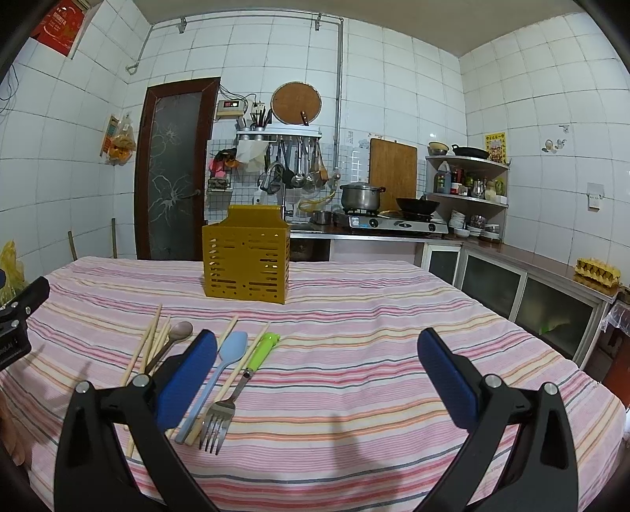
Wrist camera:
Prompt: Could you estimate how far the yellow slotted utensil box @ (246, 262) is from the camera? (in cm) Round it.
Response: 40 centimeters.

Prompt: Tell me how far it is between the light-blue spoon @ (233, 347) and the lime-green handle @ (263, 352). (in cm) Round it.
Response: 4 centimeters.

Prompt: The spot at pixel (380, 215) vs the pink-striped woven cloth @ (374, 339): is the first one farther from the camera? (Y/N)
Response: Y.

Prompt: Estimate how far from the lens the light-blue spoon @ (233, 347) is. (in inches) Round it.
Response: 10 inches.

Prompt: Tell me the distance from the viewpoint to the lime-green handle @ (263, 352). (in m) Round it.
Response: 0.26 meters.

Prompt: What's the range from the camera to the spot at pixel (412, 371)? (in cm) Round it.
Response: 23 centimeters.

